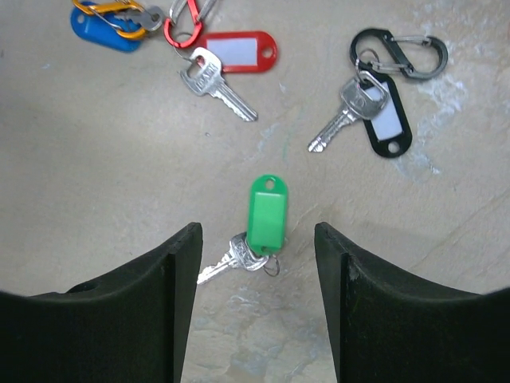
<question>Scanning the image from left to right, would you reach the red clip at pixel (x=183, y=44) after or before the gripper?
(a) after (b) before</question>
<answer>(b) before</answer>
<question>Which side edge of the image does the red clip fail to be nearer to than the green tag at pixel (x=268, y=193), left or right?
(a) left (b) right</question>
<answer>(b) right</answer>
